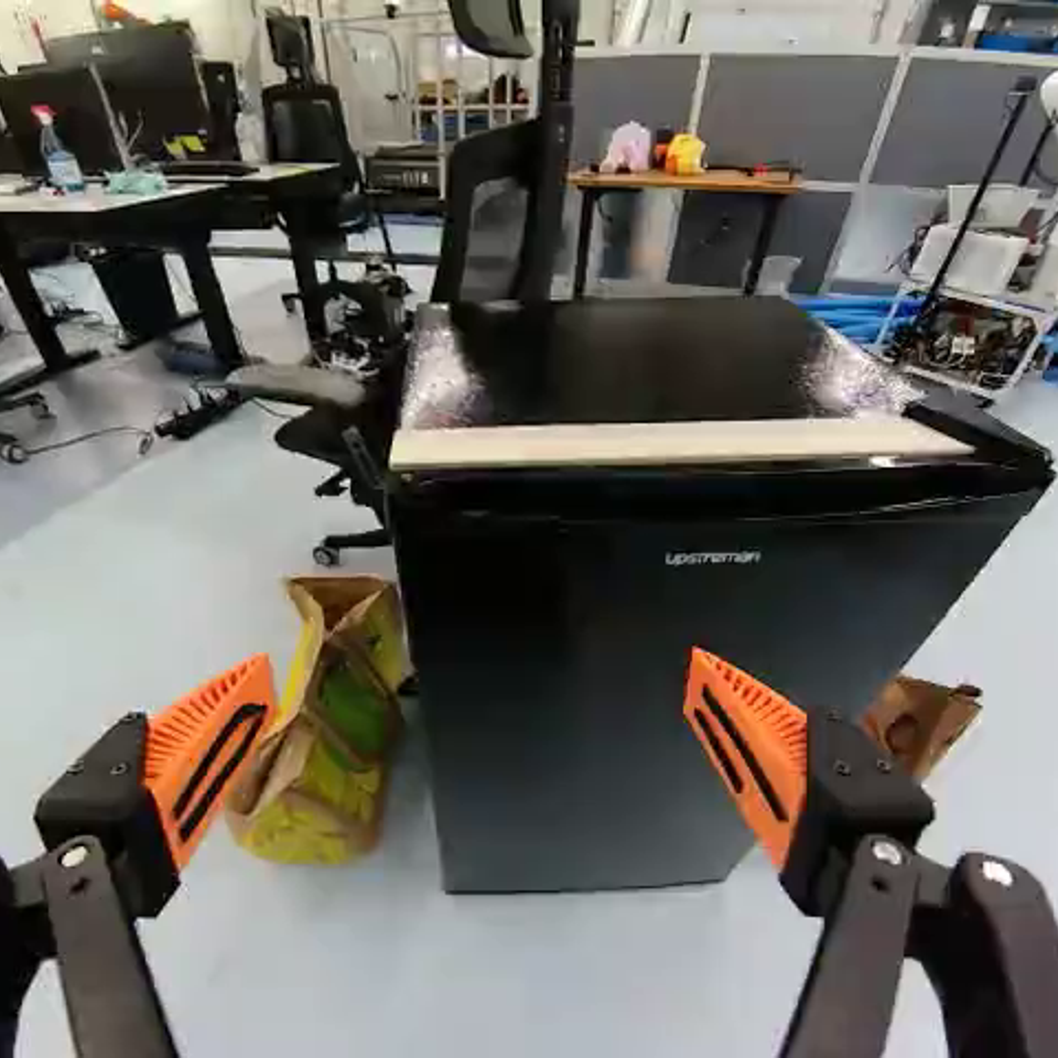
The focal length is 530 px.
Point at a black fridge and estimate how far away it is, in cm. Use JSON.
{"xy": [633, 483], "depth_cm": 35.5}
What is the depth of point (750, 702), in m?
0.146
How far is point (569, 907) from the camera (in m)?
0.838
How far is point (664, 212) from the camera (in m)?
2.841
